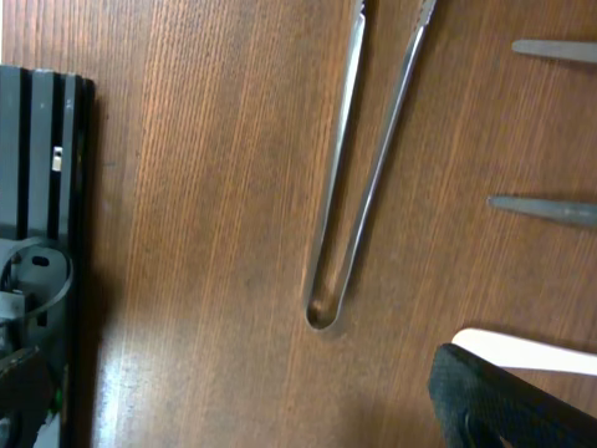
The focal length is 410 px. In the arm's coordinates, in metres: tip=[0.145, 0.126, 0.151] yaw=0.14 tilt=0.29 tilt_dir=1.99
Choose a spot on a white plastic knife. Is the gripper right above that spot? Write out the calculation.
White plastic knife: pixel (540, 355)
Spot straight below the gripper: (262, 231)
Gap right in the picture: about 0.178 m
Gap up in the picture: about -0.075 m
Picture right, in the arm's axes = (cos(yaw), sin(yaw)) = (cos(0.14), sin(0.14)) = (0.990, 0.140)
Picture up, in the arm's axes = (-sin(yaw), cos(yaw)) = (-0.140, 0.990)
Move = gap right * picture right + gap up * picture up = 0.178 * (0.990, 0.140) + (-0.075) * (-0.140, 0.990) = (0.187, -0.049) m
Goal = tip + move = (0.145, 0.126) + (0.187, -0.049) = (0.332, 0.077) m
Length of the move = sqrt(0.187^2 + (-0.049)^2) = 0.193 m
Lined up (within 0.02 m)? 0.193 >= 0.02, so no
